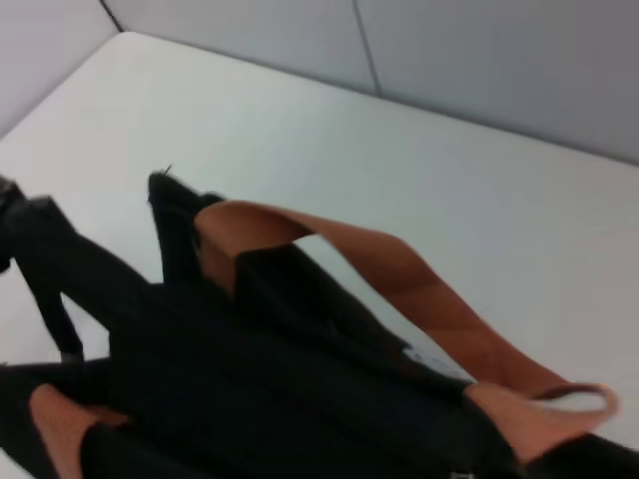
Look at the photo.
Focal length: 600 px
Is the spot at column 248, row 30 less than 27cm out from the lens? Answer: no
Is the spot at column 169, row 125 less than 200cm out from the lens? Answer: yes
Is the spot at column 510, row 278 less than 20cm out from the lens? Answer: no
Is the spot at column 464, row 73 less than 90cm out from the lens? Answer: yes
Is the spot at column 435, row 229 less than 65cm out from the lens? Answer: yes
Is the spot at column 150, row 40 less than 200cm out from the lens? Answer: yes
